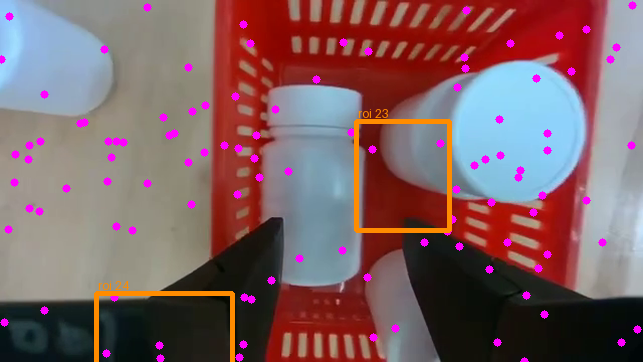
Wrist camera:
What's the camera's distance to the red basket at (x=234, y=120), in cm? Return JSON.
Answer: {"answer_cm": 10.2}
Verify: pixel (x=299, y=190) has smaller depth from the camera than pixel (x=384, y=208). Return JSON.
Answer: {"answer": true}
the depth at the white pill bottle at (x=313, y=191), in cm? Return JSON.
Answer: {"answer_cm": 11.6}
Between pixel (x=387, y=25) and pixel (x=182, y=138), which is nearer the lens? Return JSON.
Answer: {"answer": "pixel (x=387, y=25)"}
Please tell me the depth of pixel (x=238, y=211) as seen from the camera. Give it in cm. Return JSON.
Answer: {"answer_cm": 10.7}
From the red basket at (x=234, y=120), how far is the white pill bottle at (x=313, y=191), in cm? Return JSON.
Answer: {"answer_cm": 3.6}
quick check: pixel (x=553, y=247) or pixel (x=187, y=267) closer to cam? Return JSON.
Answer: {"answer": "pixel (x=553, y=247)"}
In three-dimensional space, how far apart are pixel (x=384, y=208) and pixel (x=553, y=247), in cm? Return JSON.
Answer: {"answer_cm": 6.8}
